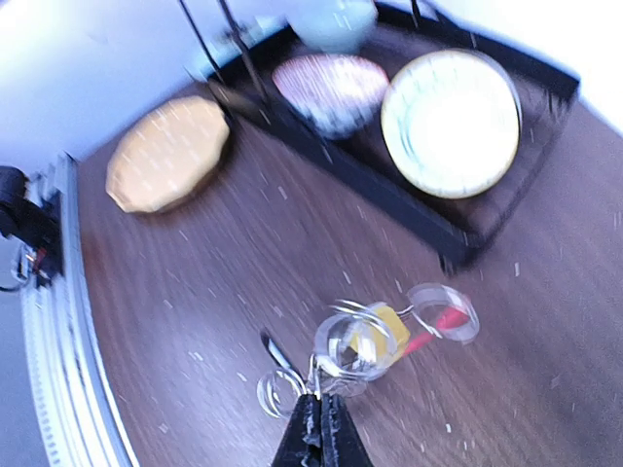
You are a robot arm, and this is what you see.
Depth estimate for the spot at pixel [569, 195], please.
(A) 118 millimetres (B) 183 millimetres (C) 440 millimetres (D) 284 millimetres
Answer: D
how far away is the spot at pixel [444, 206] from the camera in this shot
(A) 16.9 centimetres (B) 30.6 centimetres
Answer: B
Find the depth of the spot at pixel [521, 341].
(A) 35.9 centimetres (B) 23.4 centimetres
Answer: B
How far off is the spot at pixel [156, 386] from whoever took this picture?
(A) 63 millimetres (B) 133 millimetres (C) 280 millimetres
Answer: C
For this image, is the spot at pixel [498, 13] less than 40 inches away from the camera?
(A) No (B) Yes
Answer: B
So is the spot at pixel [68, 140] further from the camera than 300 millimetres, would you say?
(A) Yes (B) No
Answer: A
